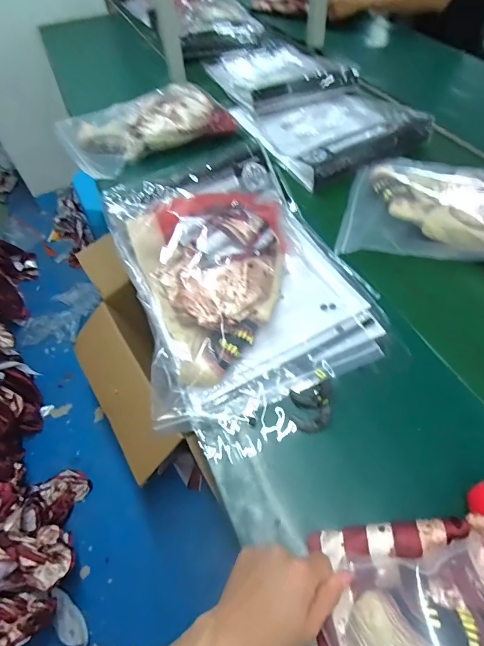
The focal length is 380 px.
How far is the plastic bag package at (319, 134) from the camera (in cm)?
86.8
